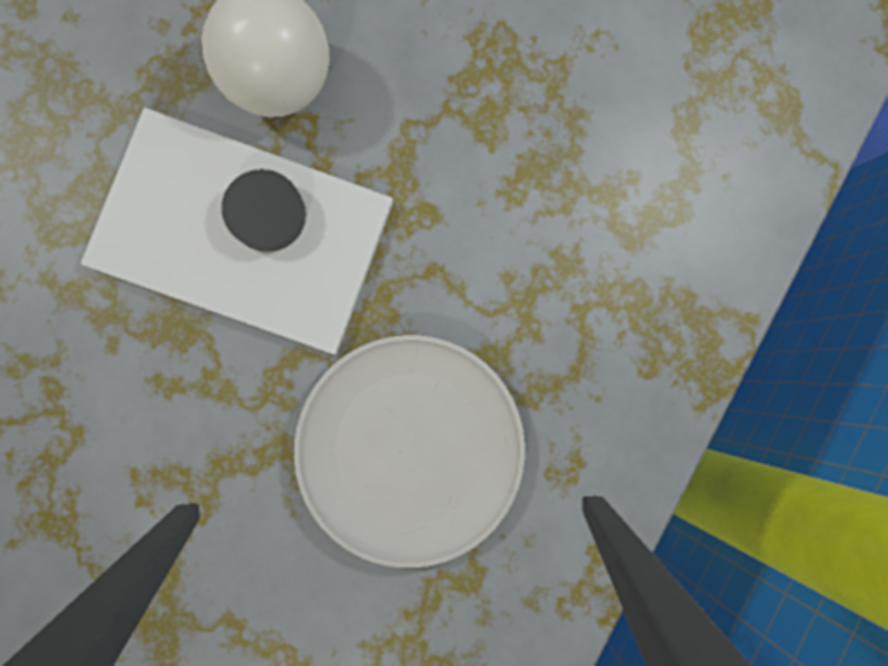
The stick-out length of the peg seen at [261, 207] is 1.5 cm.
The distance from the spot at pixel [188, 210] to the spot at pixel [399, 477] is 19.7 cm.
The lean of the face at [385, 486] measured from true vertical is 90°.
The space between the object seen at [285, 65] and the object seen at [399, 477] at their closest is 13.6 cm.
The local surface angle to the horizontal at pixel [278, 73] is 49°.
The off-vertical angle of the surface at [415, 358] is 66°.
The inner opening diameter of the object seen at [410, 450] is 12.6 cm.
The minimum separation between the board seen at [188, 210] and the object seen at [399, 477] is 0.7 cm.
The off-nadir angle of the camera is 5°.
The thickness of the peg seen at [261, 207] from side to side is 4.5 cm.
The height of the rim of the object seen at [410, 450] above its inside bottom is 1.1 cm.
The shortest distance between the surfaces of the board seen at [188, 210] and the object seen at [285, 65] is 1.9 cm.
